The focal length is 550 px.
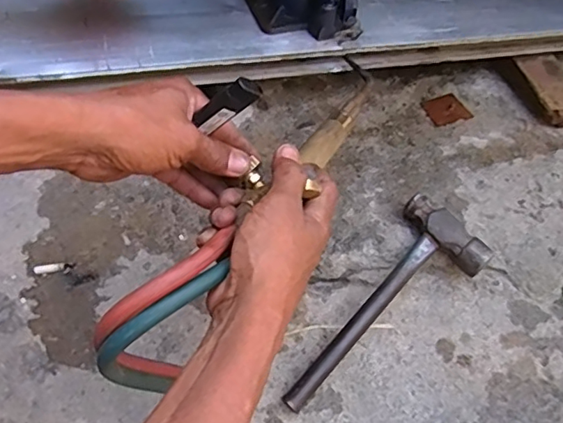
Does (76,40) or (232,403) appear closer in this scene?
(232,403)

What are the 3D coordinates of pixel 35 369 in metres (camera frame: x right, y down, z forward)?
(-0.245, 0.157, 0.556)

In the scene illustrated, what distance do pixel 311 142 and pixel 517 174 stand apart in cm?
31.6

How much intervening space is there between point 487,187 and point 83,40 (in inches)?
19.71

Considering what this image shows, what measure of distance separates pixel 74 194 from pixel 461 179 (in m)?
0.47

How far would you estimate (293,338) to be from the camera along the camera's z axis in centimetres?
58.3

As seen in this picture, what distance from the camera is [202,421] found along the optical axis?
29.8 cm

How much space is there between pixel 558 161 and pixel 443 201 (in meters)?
0.17

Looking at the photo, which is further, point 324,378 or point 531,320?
point 531,320

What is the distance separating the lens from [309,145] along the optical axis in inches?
19.32

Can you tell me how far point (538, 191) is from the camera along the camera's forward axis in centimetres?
65.2

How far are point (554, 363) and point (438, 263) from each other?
0.521ft

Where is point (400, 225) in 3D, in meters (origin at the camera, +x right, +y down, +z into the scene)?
(0.135, 0.015, 0.619)

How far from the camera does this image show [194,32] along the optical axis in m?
0.66

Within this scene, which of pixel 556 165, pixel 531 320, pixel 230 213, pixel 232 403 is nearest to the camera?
pixel 232 403

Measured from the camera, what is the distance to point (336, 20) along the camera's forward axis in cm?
66.0

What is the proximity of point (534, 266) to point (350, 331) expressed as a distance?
0.749 feet

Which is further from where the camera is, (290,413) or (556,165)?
(556,165)

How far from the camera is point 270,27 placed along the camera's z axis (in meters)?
0.67

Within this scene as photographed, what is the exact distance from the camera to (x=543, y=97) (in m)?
0.70

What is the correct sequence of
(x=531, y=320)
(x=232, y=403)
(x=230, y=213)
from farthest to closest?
(x=531, y=320) → (x=230, y=213) → (x=232, y=403)

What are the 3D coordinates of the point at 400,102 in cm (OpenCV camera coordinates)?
(16.2, -14.8, 74.1)

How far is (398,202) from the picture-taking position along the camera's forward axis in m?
0.64
